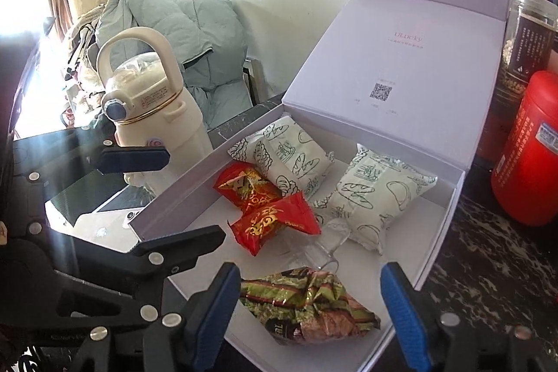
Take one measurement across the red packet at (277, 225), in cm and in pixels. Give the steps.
Real size ≈ 6.8 cm
Edges: (237, 242), (312, 211)
Size in the image = √((312 - 237)² + (242 - 211)²) = 81 px
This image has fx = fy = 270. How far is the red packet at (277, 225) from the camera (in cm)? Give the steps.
Distance from the camera = focal length × real size / size in the image = 270 × 6.8 / 81 = 22.7 cm
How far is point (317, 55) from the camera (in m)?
0.31
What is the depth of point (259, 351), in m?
0.18
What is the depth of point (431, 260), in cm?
16.3
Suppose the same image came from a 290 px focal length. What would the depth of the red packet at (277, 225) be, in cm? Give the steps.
Distance from the camera = focal length × real size / size in the image = 290 × 6.8 / 81 = 24.3 cm
